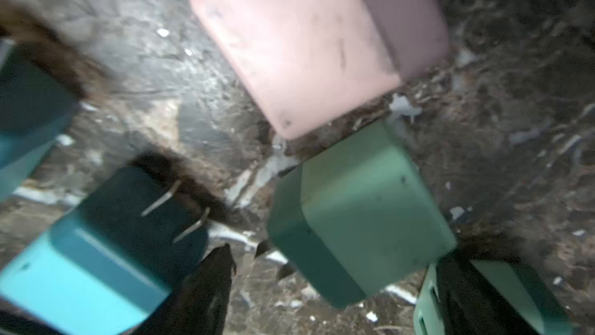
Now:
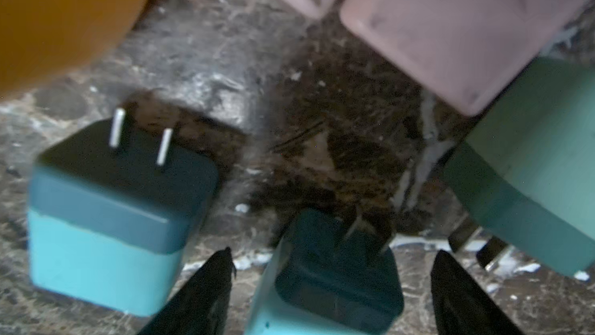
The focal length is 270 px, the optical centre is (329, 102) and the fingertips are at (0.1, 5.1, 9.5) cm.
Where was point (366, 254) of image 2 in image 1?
[174, 232]
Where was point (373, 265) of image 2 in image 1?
[176, 245]
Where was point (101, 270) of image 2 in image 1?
out of view
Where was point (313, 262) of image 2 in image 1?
[100, 219]
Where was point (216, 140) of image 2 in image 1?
[53, 56]
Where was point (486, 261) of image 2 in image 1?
[283, 275]
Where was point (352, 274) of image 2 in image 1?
[141, 243]
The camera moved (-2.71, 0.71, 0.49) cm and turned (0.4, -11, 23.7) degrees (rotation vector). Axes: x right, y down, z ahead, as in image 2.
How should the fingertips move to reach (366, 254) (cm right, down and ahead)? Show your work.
Same point in image 1: (174, 232)
Lens distortion: small
Corrected for the turn = (174, 232) rotated by (-0.4, 11, -23.7) degrees = (294, 264)
Parallax in x = 294 − 366 = -72 px
Pixels from centre = 294 − 329 = -35 px
Depth = (focal length × move right − pixels from centre × move ahead) / parallax = (270 × (-2.71) − (-35) × 0.49) / (-72) = (-731.7 − (-17.15)) / (-72) = -714.55 / (-72) = 9.9 cm
Right of the camera ≈ 1.4 cm
Down from the camera ≈ 5.2 cm
Offset = (right, down, depth) − fingertips = (1.4, 5.2, 9.9) − (0.1, 5.1, 9.5) = (1.3, 0.1, 0.4) cm
Between the fingers? yes
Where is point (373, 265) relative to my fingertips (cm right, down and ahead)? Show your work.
Same point in image 1: (176, 245)
Lens distortion: small
Corrected for the turn = (176, 245) rotated by (-0.4, 11, -23.7) degrees = (301, 275)
Parallax in x = 301 − 373 = -72 px
Pixels from centre = 301 − 329 = -28 px
Depth = (focal length × move right − pixels from centre × move ahead) / parallax = (270 × (-2.71) − (-28) × 0.49) / (-72) = (-731.7 − (-13.72)) / (-72) = -717.98 / (-72) = 10.0 cm
Right of the camera ≈ 1.7 cm
Down from the camera ≈ 5.6 cm
Offset = (right, down, depth) − fingertips = (1.7, 5.6, 10.0) − (0.1, 5.1, 9.5) = (1.6, 0.5, 0.5) cm
Between the fingers? yes
